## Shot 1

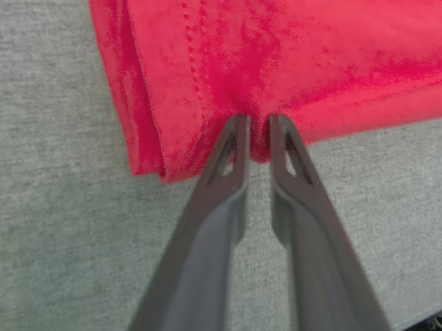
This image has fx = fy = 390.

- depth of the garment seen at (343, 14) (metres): 0.132
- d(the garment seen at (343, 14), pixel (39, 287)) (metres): 0.126
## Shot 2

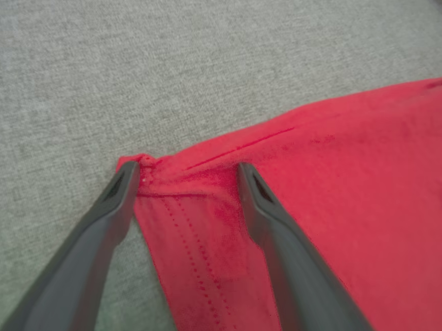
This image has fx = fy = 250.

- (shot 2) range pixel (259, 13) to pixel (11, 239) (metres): 0.162
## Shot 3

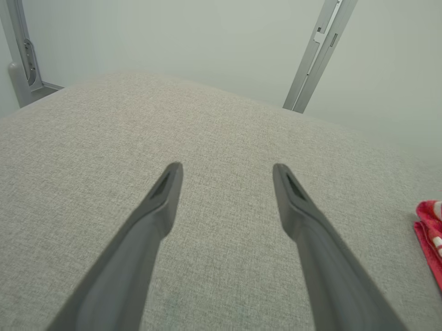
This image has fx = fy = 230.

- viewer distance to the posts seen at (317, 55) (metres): 0.642
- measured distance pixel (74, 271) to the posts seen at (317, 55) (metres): 0.741
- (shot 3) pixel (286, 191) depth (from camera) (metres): 0.088
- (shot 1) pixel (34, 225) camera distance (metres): 0.106
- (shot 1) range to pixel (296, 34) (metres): 0.124
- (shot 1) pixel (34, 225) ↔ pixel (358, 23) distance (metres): 0.122
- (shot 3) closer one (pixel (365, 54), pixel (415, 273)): pixel (415, 273)
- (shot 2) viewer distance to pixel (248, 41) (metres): 0.133
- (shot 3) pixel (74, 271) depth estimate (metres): 0.162
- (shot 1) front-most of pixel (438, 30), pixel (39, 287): pixel (39, 287)
